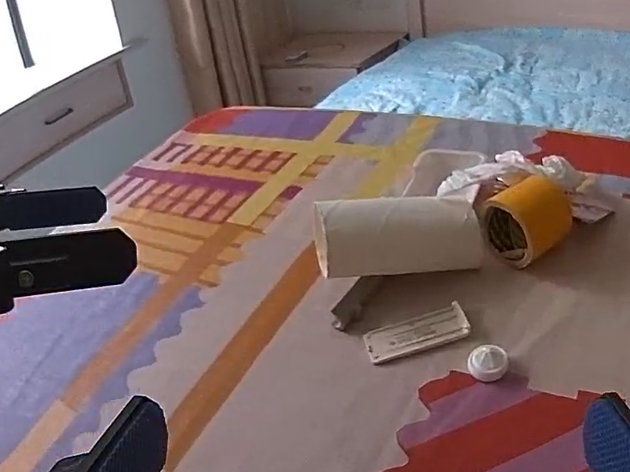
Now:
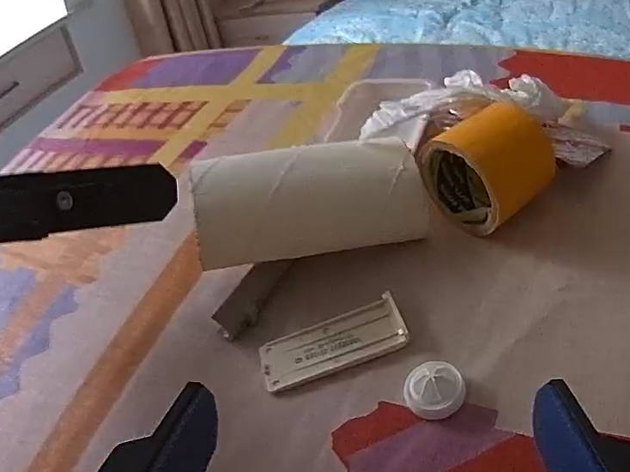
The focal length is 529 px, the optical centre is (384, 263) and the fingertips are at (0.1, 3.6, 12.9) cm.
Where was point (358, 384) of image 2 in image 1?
[435, 359]
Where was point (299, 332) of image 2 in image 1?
[392, 325]
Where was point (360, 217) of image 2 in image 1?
[437, 249]
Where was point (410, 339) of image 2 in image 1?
[471, 331]
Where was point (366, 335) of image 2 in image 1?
[441, 328]
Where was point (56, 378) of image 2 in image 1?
[191, 353]
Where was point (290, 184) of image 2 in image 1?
[392, 224]
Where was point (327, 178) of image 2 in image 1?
[416, 222]
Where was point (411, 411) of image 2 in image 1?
[472, 376]
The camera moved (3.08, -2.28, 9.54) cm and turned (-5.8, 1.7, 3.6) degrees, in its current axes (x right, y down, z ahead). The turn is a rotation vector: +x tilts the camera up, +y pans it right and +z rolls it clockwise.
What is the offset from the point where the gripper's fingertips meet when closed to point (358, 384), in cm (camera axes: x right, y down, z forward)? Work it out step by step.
In image 1: (435, 359)
Lens distortion: small
With the camera's turn undone = (435, 359) rotated by (5.8, -1.7, -3.6) degrees = (423, 302)
Shift in y = 302 − 384 = -82 px
Pixels from centre = 302 − 263 = 39 px
Depth = (focal length × move down − pixels from centre × move ahead) / shift = (529 × (-2.28) − 39 × 9.54) / (-82) = (-1206.12 − 372.06) / (-82) = -1578.18 / (-82) = 19.2 cm
Right of the camera = (x − centre x) × depth / focal length = (358 − 384) × 19.2 / 529 = -0.9 cm
Down from the camera = (y − centre y) × depth / focal length = (384 − 263) × 19.2 / 529 = 4.4 cm
From the fingertips = (right, down, depth) − fingertips = (-0.9, 4.4, 19.2) − (0.1, 3.6, 12.9) = (-1.0, 0.8, 6.3) cm
If I closed now, would that point be between the fingertips? no
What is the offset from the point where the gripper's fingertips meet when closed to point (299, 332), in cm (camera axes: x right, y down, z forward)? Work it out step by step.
In image 1: (392, 325)
Lens distortion: small
With the camera's turn undone = (392, 325) rotated by (5.8, -1.7, -3.6) degrees = (378, 271)
Shift in x = 378 − 299 = 79 px
Pixels from centre = 378 − 384 = -6 px
Depth = (focal length × move right − pixels from centre × move ahead) / shift = (529 × 3.08 − (-6) × 9.54) / 79 = (1629.32 − (-57.24)) / 79 = 1686.56 / 79 = 21.3 cm
Right of the camera = (x − centre x) × depth / focal length = (299 − 384) × 21.3 / 529 = -3.4 cm
Down from the camera = (y − centre y) × depth / focal length = (332 − 263) × 21.3 / 529 = 2.8 cm
From the fingertips = (right, down, depth) − fingertips = (-3.4, 2.8, 21.3) − (0.1, 3.6, 12.9) = (-3.5, -0.8, 8.4) cm
If I closed now, would that point be between the fingertips? no
